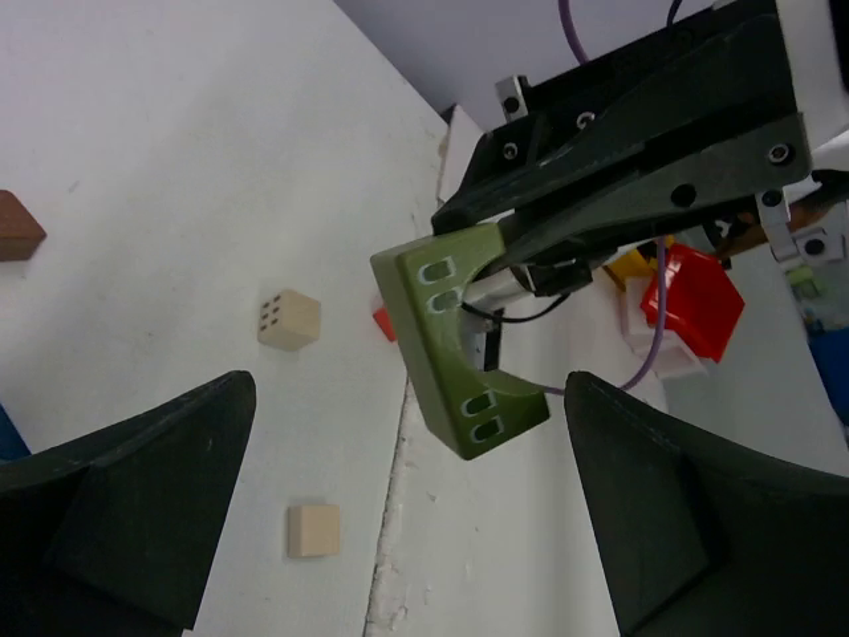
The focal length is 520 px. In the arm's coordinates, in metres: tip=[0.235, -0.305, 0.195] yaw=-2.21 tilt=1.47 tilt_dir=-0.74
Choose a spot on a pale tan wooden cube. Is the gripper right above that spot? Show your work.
Pale tan wooden cube: pixel (289, 317)
Where the gripper would land: (150, 521)
Gap right in the image: about 0.043 m
Gap up in the image: about 0.134 m
Image right, in the arm's axes = (cos(yaw), sin(yaw)) = (cos(-2.21), sin(-2.21)) = (-0.597, -0.803)
Image up, in the arm's axes = (-sin(yaw), cos(yaw)) = (0.803, -0.597)
Move = gap right * image right + gap up * image up = 0.043 * (-0.597, -0.803) + 0.134 * (0.803, -0.597) = (0.082, -0.115) m
Goal = tip + move = (0.235, -0.305) + (0.082, -0.115) = (0.317, -0.420) m
Length of the move = sqrt(0.082^2 + (-0.115)^2) = 0.141 m
Lined up (within 0.02 m)? 0.141 >= 0.02, so no
